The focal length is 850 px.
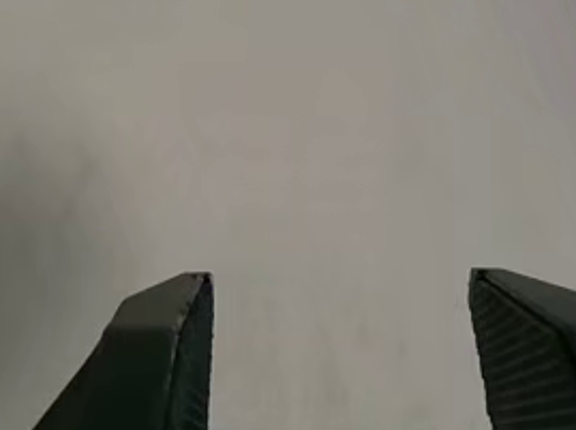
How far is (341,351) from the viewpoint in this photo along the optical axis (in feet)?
0.737

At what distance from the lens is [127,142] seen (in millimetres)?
170

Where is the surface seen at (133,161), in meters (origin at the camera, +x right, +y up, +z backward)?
(-0.031, 0.011, -0.170)

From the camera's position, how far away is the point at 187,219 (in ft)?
0.594

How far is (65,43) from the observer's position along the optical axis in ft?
0.530

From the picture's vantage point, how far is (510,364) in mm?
92

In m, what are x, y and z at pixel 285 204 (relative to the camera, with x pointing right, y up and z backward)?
(-0.001, 0.003, -0.220)

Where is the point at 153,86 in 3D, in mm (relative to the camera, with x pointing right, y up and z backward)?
(-29, 28, -183)

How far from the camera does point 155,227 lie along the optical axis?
0.170 m

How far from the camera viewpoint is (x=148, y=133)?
6.96 inches

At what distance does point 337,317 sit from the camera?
0.227 m

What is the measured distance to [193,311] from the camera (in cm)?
9.6

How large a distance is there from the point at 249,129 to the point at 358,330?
6.4 centimetres
